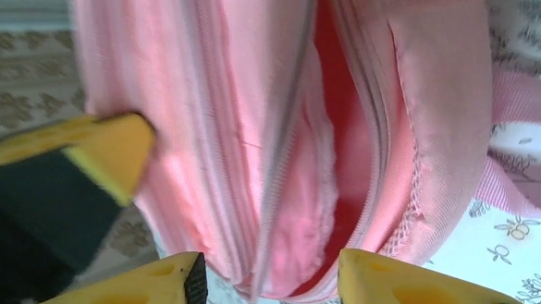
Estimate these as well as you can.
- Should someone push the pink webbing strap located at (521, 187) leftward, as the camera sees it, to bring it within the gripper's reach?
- yes
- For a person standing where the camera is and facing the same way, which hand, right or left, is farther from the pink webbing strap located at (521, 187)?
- left
